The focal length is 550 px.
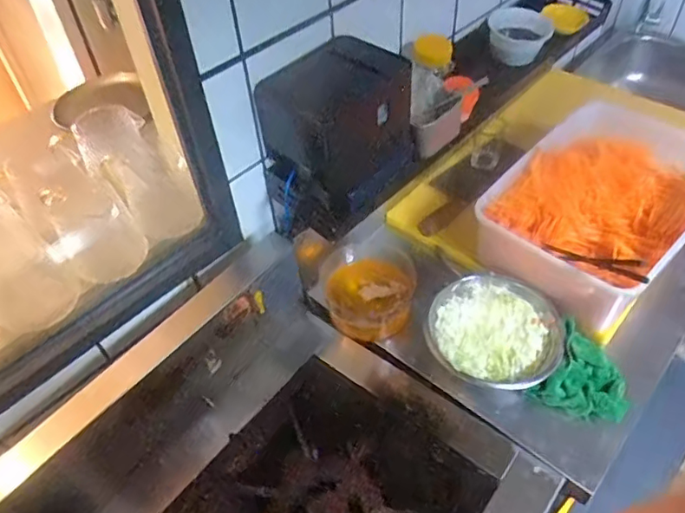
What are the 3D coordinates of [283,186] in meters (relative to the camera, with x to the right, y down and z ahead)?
(-0.082, -0.096, 0.761)

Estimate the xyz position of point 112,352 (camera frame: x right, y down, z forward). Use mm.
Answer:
(-297, 124, 715)

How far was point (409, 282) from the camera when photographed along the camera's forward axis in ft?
2.715

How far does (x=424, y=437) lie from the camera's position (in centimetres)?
70.5

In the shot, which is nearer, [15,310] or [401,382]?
[15,310]

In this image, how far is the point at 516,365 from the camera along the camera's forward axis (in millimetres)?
737

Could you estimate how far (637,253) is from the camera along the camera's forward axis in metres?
0.766

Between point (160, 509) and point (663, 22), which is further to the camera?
point (663, 22)

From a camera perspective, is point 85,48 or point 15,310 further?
point 85,48

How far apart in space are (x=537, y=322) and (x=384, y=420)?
249 millimetres

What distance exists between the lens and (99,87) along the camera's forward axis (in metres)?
0.942

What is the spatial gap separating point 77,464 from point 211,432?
6.27 inches

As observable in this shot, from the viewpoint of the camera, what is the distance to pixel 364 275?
82.2 cm

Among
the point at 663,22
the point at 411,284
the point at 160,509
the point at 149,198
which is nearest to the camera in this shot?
the point at 160,509

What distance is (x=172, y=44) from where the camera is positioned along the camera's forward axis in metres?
0.574

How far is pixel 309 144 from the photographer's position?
0.720m

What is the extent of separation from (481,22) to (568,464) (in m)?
0.682

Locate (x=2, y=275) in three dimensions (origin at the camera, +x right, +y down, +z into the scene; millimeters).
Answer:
(-403, 22, 656)

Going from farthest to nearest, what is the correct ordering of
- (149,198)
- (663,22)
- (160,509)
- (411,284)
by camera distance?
(663,22), (411,284), (149,198), (160,509)

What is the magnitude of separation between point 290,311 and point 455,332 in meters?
0.248

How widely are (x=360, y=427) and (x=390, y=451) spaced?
51 millimetres

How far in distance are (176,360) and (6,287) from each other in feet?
0.707

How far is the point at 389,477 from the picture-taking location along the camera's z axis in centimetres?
67.7
